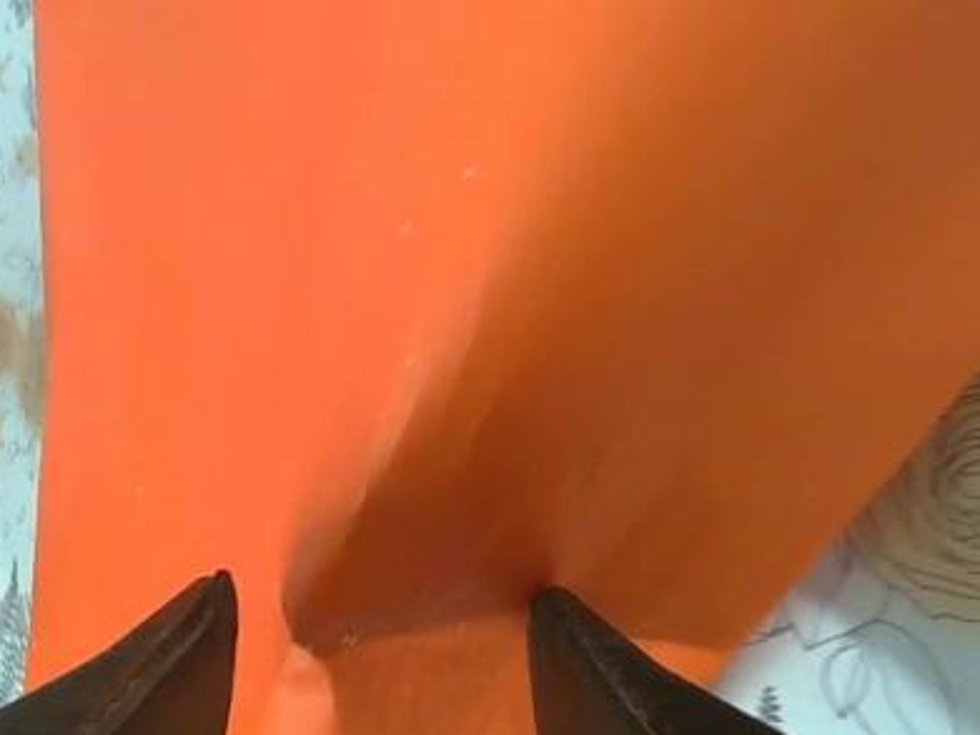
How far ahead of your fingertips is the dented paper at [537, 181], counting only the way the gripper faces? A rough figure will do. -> 46 mm.
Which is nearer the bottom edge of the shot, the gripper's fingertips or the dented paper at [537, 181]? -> The gripper's fingertips.
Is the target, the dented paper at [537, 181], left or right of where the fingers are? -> Right.
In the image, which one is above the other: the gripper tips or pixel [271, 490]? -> Pixel [271, 490].
